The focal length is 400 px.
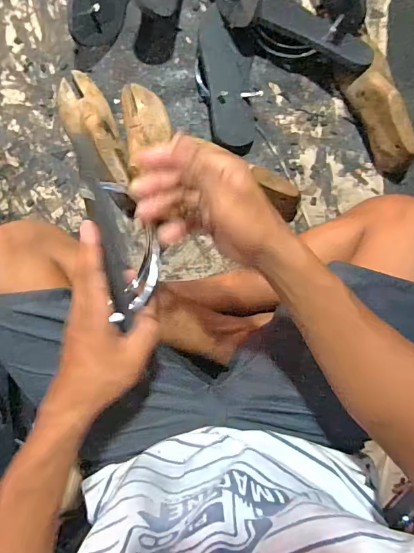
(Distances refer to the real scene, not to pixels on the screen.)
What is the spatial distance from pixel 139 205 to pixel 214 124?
33.0cm

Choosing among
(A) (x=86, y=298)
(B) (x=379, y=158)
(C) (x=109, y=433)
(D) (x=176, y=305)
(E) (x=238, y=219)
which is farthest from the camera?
(B) (x=379, y=158)

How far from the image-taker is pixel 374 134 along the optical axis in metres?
0.623

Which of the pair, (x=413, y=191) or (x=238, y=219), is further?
(x=413, y=191)

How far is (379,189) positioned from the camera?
66.4 centimetres

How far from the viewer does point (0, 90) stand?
65.2cm

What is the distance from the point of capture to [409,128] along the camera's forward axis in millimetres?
579

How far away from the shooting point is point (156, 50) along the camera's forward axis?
0.655 metres

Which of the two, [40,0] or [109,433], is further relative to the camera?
[40,0]

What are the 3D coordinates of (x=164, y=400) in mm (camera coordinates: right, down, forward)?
(-52, 146, 482)

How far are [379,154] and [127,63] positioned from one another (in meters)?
0.440

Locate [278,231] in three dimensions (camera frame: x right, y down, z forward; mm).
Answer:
(59, -39, 335)

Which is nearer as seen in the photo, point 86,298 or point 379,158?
point 86,298

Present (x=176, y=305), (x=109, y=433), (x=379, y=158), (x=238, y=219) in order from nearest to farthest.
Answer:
1. (x=238, y=219)
2. (x=109, y=433)
3. (x=176, y=305)
4. (x=379, y=158)

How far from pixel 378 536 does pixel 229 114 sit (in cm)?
56.9

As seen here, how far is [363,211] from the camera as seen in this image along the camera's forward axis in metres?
0.492

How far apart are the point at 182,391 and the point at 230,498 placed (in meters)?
0.181

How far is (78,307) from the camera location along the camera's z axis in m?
0.364

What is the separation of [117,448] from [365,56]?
2.127 ft

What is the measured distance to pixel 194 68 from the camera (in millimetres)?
648

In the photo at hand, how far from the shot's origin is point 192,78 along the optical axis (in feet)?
2.132

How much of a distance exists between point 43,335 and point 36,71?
47.5 cm

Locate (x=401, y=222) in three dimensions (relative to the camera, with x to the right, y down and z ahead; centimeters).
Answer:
(21.8, -6.2, 45.5)
